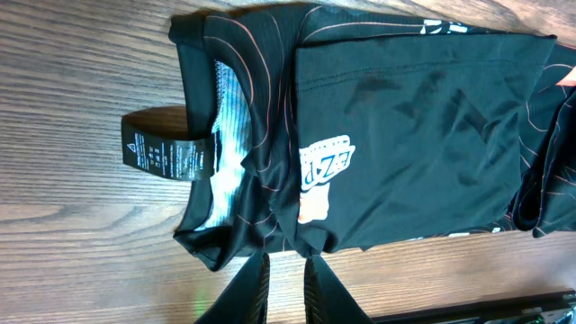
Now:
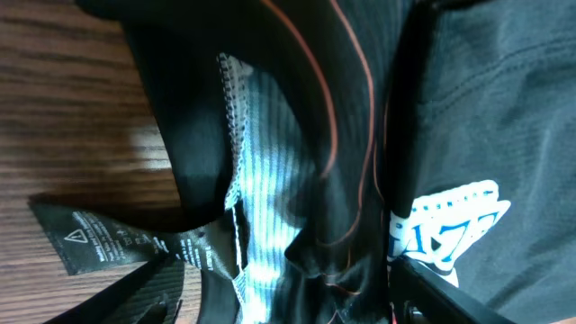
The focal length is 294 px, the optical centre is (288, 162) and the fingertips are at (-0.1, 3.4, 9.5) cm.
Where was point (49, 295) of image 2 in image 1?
[108, 175]
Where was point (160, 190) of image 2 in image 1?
[179, 121]
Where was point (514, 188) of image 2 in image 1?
[357, 139]
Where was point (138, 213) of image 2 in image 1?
[165, 132]
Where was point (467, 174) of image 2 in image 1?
[334, 131]
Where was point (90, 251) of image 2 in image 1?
[135, 157]
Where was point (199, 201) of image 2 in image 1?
[197, 128]
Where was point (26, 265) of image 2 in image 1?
[103, 154]
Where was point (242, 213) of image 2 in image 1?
[219, 138]
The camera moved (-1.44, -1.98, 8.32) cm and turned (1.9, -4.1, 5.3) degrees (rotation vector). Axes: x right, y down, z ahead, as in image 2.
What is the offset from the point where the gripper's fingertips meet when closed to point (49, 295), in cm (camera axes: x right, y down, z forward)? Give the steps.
Match in image 1: (108, 175)
Lens distortion: small
Corrected for the turn = (108, 175) rotated by (-1.9, 4.1, -5.3) degrees = (138, 199)
Parallax in y = 199 - 295 = -96 px
Pixels from centre = 199 - 162 = 37 px
Depth = (focal length × move down - pixels from centre × move ahead) / parallax = (294 × (-1.98) - 37 × 8.32) / (-96) = (-582.12 - 307.84) / (-96) = -889.96 / (-96) = 9.3 cm
Right of the camera ≈ -7.7 cm
Down from the camera ≈ 4.3 cm
From the fingertips = (right, down, depth) - fingertips = (-7.7, 4.3, 9.3) - (-0.1, 3.4, 9.5) = (-7.6, 0.9, -0.2) cm
Would closing now pinch that exact spot? no
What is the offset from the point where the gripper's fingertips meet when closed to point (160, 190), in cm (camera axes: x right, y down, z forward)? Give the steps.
Match in image 1: (179, 121)
Lens distortion: small
Corrected for the turn = (179, 121) rotated by (-1.9, 4.1, -5.3) degrees = (200, 141)
Parallax in y = 141 - 190 = -49 px
Pixels from centre = 141 - 162 = -21 px
Depth = (focal length × move down - pixels from centre × move ahead) / parallax = (294 × (-1.98) - (-21) × 8.32) / (-49) = (-582.12 - (-174.72)) / (-49) = -407.4 / (-49) = 8.3 cm
Right of the camera = (x - centre x) × depth / focal length = (160 - 288) × 8.3 / 294 = -3.6 cm
Down from the camera = (y - centre y) × depth / focal length = (190 - 162) × 8.3 / 294 = 0.8 cm
From the fingertips = (right, down, depth) - fingertips = (-3.6, 0.8, 8.3) - (-0.1, 3.4, 9.5) = (-3.5, -2.6, -1.2) cm
Would closing now pinch that exact spot? no
